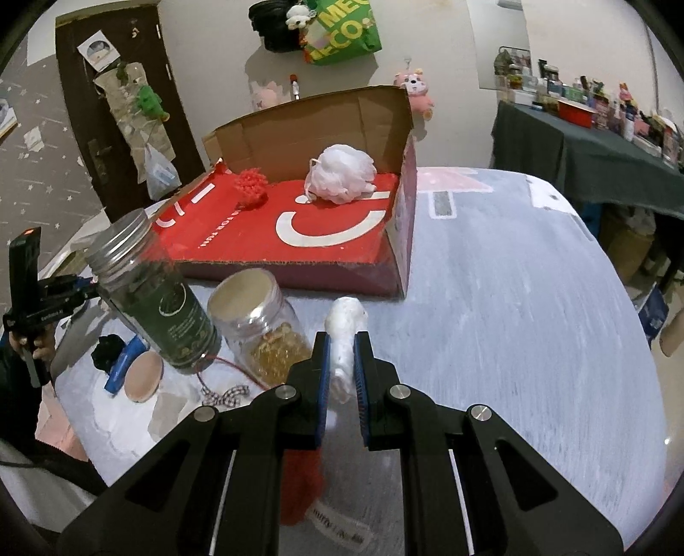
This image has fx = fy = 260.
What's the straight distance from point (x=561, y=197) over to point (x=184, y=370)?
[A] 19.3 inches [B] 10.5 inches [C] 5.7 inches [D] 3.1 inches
A

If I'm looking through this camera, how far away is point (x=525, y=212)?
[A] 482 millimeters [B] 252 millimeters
B

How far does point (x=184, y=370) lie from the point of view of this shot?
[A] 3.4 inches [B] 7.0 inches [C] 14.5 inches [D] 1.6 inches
B

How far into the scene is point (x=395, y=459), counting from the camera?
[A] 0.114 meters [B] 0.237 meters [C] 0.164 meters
A

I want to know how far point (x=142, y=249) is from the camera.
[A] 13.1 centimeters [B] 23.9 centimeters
A

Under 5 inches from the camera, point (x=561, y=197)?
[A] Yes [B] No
B

